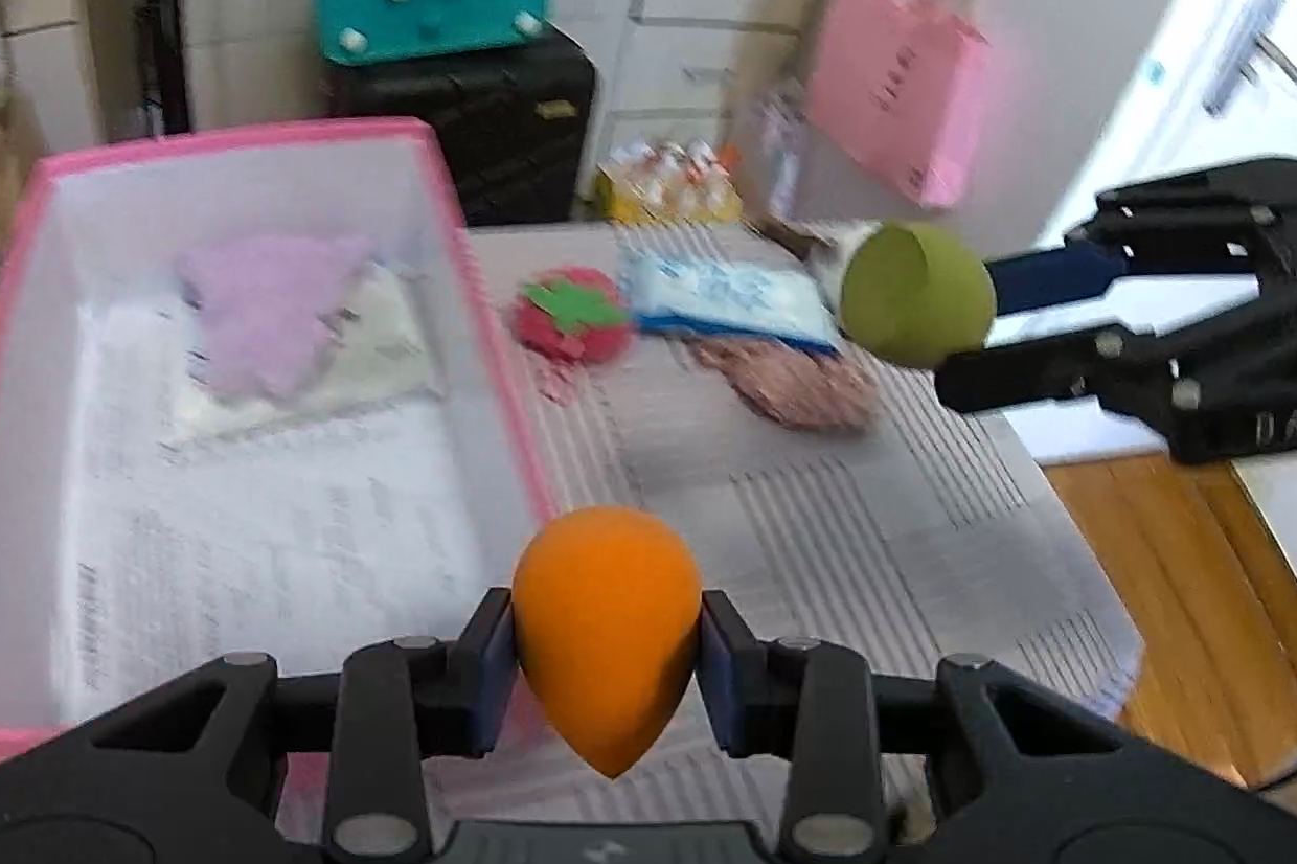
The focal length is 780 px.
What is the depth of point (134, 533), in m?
0.297
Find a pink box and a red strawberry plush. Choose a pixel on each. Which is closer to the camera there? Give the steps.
Pink box: pixel (63, 459), depth ≈ 30.1 cm
Red strawberry plush: pixel (569, 313), depth ≈ 39.8 cm
Compare the depths: 30.1 < 39.8
Answer: pink box
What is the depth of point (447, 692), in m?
0.101
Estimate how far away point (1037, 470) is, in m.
0.448
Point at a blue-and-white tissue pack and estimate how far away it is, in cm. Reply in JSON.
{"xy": [674, 294], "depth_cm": 43.7}
